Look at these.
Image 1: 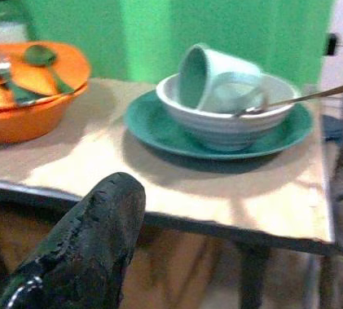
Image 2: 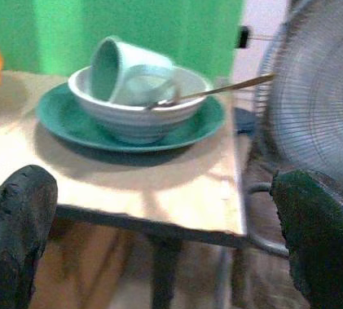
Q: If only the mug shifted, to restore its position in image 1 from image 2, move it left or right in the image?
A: right
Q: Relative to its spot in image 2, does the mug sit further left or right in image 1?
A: right
